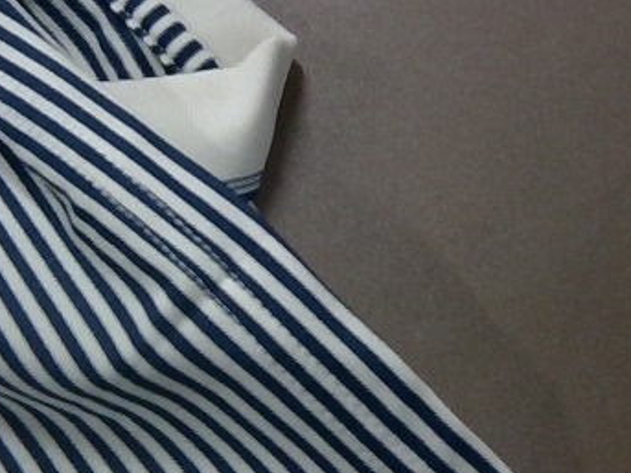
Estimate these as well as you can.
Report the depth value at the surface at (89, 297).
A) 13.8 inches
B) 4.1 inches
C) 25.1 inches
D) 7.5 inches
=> D
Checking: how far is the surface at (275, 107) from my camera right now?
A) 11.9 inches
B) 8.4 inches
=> B
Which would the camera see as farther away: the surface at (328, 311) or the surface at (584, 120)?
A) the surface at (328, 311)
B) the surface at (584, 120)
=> B
